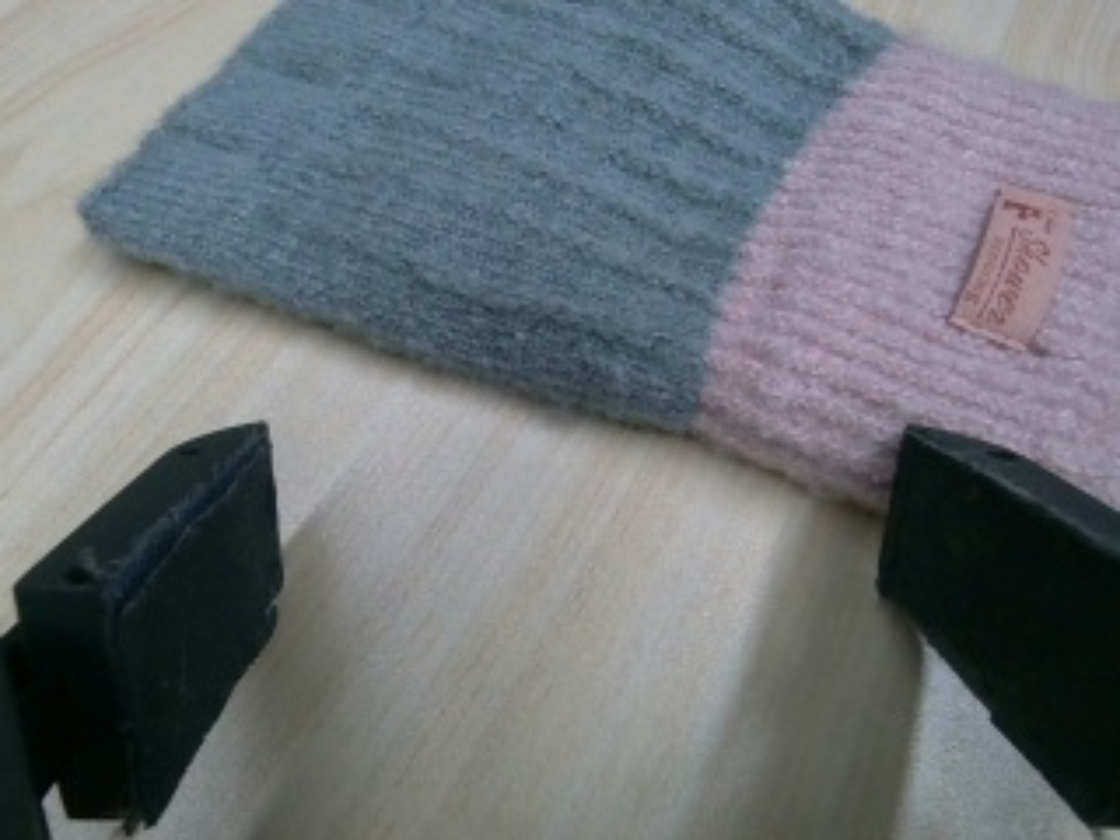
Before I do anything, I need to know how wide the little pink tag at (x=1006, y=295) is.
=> 12 millimetres
